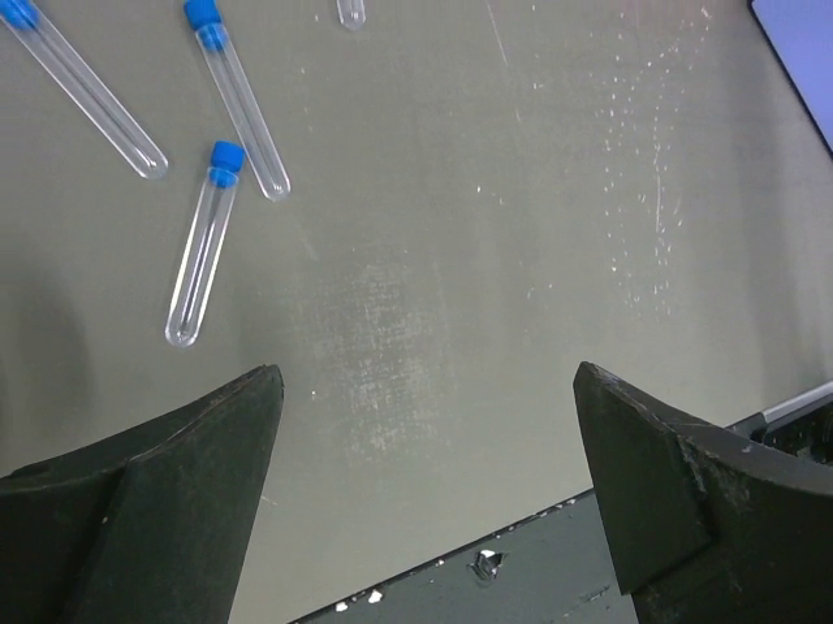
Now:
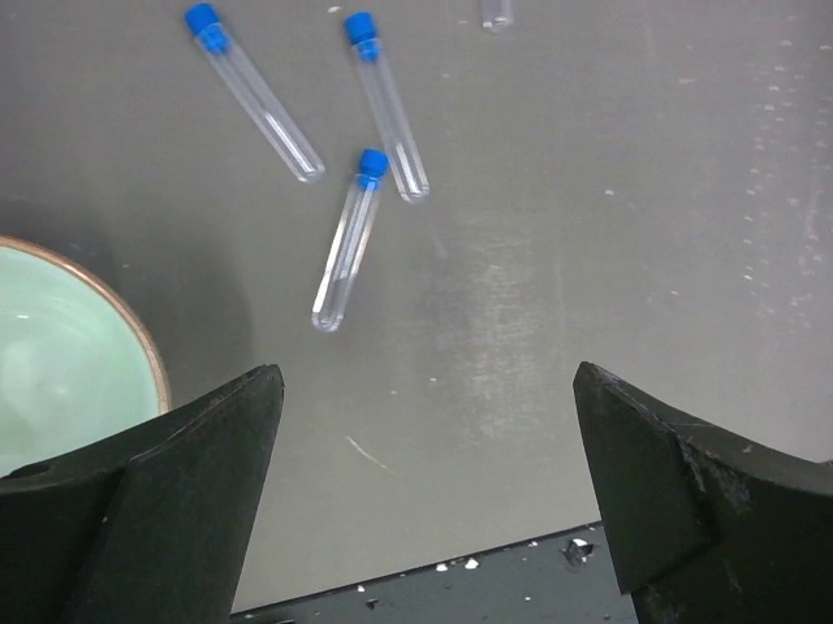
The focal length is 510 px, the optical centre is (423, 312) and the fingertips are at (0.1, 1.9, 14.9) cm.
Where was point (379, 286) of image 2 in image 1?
[242, 292]
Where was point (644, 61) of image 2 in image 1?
[498, 66]
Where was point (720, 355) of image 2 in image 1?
[599, 345]
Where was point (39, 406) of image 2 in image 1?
out of view
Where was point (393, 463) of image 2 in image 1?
[278, 492]
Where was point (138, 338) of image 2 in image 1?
out of view
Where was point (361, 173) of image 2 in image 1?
[213, 167]
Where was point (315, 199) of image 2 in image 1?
[160, 197]
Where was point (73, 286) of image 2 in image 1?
out of view
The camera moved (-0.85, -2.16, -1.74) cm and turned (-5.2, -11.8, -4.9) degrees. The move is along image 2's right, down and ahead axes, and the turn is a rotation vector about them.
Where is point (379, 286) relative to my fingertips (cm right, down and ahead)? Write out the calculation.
Same point in image 1: (242, 292)
Lens distortion: small
With the camera's turn undone = (242, 292) rotated by (5.2, 11.8, 4.9) degrees = (357, 237)
Parallax in y = 237 - 286 = -49 px
Pixels from centre = 237 - 312 = -75 px
Depth = (focal length × move down - pixels from centre × move ahead) / parallax = (510 × (-2.16) - (-75) × (-1.74)) / (-49) = (-1101.6 - 130.5) / (-49) = -1232.1 / (-49) = 25.1 cm
Right of the camera = (x - centre x) × depth / focal length = (379 - 423) × 25.1 / 510 = -2.2 cm
Down from the camera = (y - centre y) × depth / focal length = (286 - 312) × 25.1 / 510 = -1.3 cm
Offset = (right, down, depth) - fingertips = (-2.2, -1.3, 25.1) - (0.1, 1.9, 14.9) = (-2.3, -3.2, 10.2) cm
Between the fingers? no
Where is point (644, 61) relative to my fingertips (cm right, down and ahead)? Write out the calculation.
Same point in image 1: (498, 66)
Lens distortion: small
With the camera's turn undone = (498, 66) rotated by (5.2, 11.8, 4.9) degrees = (643, 2)
Parallax in y = 2 - 61 = -59 px
Pixels from centre = 2 - 312 = -310 px
Depth = (focal length × move down - pixels from centre × move ahead) / parallax = (510 × (-2.16) - (-310) × (-1.74)) / (-59) = (-1101.6 - 539.4) / (-59) = -1641 / (-59) = 27.8 cm
Right of the camera ≈ 12.2 cm
Down from the camera ≈ -13.9 cm
Offset = (right, down, depth) - fingertips = (12.2, -13.9, 27.8) - (0.1, 1.9, 14.9) = (12.1, -15.8, 12.9) cm
Between the fingers? no
